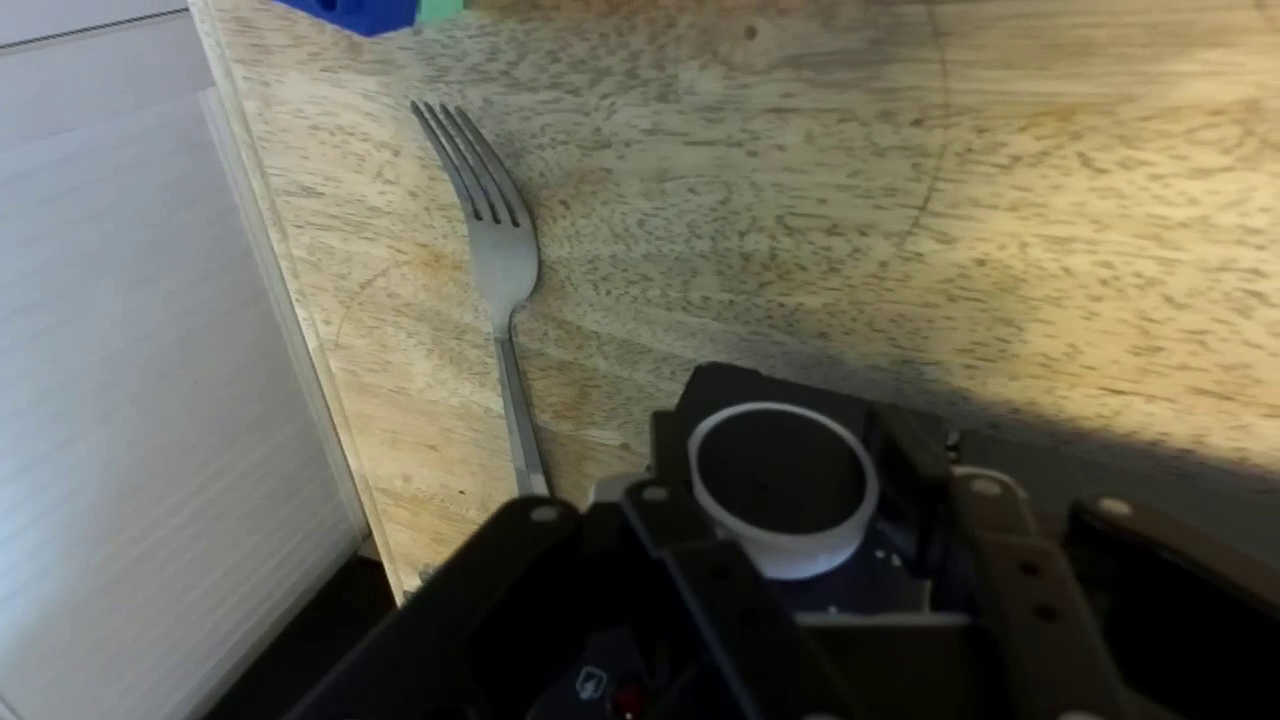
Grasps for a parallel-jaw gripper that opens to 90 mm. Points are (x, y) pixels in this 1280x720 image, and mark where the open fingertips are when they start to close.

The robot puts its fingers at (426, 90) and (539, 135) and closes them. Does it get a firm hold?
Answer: Yes

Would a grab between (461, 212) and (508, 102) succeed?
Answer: No

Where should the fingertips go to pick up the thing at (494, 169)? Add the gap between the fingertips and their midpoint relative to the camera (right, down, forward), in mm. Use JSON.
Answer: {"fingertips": [[422, 142], [547, 180]], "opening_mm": 44, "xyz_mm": [-50, -63, 226]}

